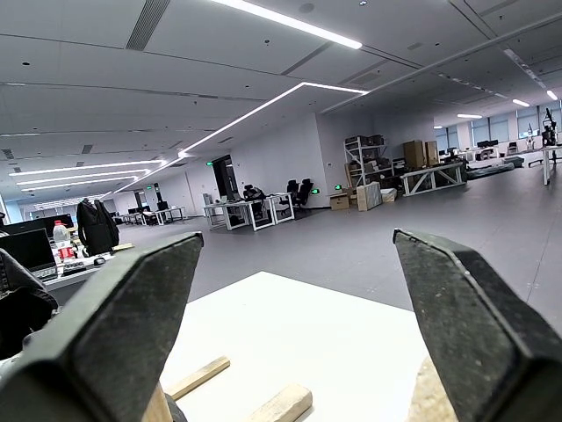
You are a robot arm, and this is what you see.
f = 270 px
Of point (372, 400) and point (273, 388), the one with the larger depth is point (273, 388).
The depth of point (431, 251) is 7.5 centimetres.
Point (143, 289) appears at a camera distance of 6.6 centimetres.
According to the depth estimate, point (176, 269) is 8.1 centimetres from the camera.
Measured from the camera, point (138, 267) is 6.5 centimetres away.
